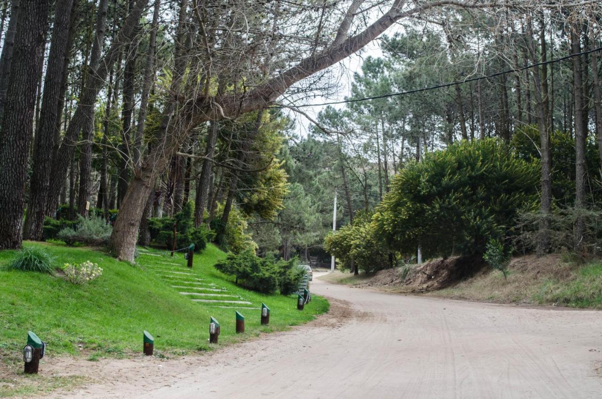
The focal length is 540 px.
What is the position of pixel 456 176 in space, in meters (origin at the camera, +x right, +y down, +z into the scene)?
(8.08, -1.18, 27.80)

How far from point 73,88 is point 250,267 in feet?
59.5

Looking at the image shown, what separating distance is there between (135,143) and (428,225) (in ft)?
54.2

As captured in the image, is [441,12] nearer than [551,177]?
Yes

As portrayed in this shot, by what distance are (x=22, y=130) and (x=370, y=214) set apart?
37059 mm

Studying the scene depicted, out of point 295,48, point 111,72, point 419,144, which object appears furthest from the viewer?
point 419,144

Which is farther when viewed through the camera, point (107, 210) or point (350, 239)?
point (350, 239)

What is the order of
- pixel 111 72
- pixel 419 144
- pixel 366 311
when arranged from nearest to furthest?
pixel 366 311 → pixel 111 72 → pixel 419 144

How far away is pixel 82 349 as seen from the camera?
835 centimetres

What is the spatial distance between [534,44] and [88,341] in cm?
2453

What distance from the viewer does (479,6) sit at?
11281 millimetres

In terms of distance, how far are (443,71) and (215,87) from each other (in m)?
5.70

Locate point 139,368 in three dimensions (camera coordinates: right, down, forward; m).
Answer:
(-2.33, 2.43, 7.73)

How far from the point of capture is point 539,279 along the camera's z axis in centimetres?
2255

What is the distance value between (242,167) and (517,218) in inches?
566

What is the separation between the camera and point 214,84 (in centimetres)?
1337

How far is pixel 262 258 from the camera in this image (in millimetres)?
21062

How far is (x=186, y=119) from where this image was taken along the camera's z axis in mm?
13703

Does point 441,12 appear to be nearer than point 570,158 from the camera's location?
Yes

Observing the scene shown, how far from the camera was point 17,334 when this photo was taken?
8125 mm

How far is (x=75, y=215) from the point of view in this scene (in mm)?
21469

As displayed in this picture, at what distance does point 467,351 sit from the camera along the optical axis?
9.88 meters

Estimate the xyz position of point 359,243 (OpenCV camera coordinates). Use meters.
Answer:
(4.74, 3.60, 43.44)
